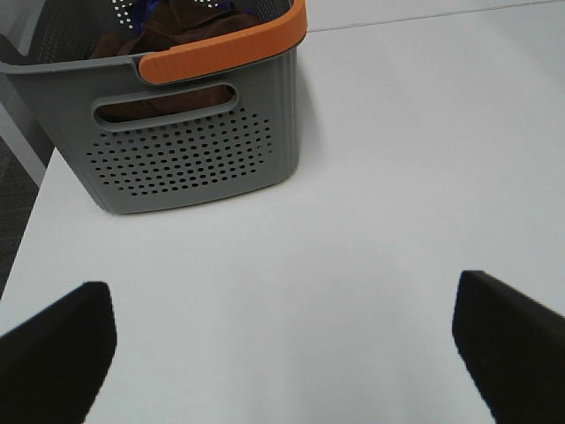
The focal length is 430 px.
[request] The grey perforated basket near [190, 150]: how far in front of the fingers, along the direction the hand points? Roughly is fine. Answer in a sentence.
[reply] Projected onto the approach axis, the distance from the fingertips to the grey perforated basket near [190, 150] comes to 30 cm.
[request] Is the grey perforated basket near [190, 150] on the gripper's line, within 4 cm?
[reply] nope
